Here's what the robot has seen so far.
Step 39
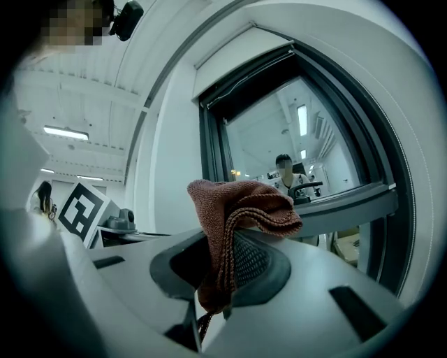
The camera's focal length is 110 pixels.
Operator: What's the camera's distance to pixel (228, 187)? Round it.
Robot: 10 cm
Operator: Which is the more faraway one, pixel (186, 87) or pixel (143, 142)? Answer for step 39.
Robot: pixel (143, 142)
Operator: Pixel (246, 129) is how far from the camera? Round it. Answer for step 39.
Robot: 247 cm
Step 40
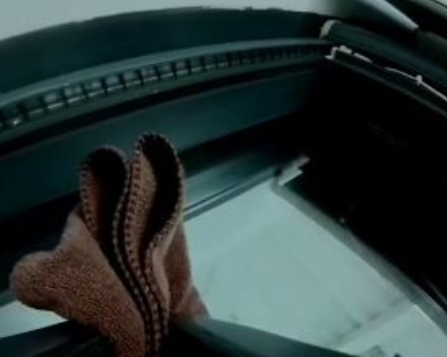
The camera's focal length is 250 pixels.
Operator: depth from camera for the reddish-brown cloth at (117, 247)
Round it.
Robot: 8 cm
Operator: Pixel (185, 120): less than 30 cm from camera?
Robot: yes
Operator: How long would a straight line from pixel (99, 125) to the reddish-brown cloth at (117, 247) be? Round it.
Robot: 12 cm
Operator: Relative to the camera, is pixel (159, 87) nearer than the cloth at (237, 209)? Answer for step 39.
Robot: no
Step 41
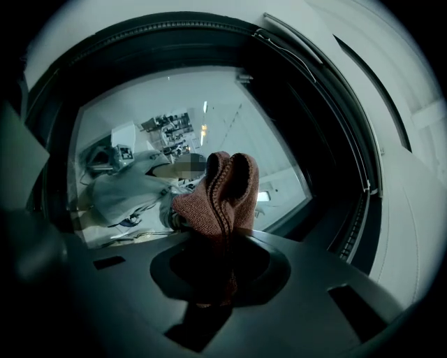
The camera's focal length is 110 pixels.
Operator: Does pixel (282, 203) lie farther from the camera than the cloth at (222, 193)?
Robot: yes
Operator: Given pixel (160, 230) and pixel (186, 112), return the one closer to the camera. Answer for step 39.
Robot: pixel (160, 230)
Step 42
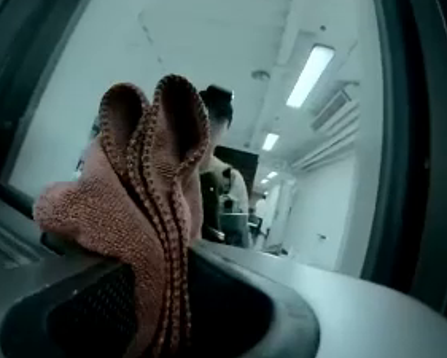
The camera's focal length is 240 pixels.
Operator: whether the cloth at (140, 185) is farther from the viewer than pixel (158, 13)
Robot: no
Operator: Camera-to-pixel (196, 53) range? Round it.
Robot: 263 cm
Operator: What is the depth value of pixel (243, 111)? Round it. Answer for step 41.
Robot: 199 cm
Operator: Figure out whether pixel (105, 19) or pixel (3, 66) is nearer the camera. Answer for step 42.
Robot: pixel (3, 66)
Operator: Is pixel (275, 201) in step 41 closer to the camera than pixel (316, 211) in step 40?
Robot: no
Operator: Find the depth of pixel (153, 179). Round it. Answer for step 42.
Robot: 9 cm
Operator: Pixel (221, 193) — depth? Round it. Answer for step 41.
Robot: 10 cm
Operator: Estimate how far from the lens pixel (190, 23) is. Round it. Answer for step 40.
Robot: 21 cm
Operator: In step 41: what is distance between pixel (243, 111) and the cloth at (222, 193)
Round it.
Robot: 239 cm
